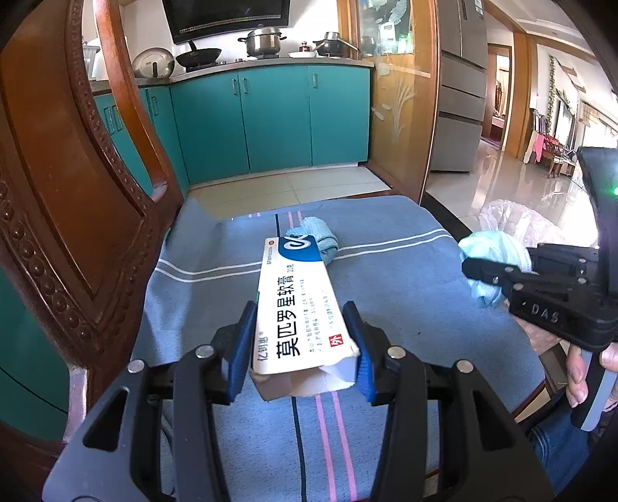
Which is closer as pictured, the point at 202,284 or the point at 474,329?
the point at 474,329

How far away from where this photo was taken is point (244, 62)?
1.026 meters

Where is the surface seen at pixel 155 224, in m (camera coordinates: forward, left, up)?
(0.242, 0.170, 0.029)

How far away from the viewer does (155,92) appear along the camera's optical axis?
32.38 inches

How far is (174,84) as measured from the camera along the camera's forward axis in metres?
1.000

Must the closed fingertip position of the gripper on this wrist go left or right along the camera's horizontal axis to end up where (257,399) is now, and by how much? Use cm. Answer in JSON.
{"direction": "left", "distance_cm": 3.5}

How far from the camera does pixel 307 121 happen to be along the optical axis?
4.445 feet

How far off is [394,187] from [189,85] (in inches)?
54.94

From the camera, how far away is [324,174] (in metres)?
1.532

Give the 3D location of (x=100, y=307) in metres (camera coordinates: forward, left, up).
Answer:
(0.126, 0.148, -0.044)

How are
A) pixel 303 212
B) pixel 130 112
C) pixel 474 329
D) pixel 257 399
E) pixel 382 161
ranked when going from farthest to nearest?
pixel 382 161
pixel 303 212
pixel 130 112
pixel 474 329
pixel 257 399

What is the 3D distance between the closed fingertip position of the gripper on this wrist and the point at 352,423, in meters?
0.114

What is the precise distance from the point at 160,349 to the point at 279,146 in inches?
56.76

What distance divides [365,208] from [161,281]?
31.6 cm

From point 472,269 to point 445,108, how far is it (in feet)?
5.714

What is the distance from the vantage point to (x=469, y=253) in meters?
0.153

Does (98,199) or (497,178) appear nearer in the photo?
(98,199)

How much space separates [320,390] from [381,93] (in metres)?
1.615

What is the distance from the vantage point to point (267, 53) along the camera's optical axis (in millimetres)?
1160

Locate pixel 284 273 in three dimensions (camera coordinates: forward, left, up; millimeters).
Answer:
(138, 9, -15)

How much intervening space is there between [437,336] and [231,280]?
0.796 ft

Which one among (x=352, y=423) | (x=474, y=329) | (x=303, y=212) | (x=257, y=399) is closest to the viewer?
(x=352, y=423)

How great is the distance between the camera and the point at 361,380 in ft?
0.247

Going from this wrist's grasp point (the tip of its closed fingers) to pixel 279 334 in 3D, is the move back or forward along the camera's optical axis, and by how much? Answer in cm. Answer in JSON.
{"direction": "back", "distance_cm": 3.4}

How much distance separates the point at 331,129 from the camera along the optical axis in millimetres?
1418

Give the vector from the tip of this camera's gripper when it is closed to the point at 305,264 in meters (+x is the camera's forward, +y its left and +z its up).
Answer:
(0.014, -0.004, 0.025)

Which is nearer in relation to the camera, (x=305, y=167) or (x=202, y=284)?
(x=202, y=284)
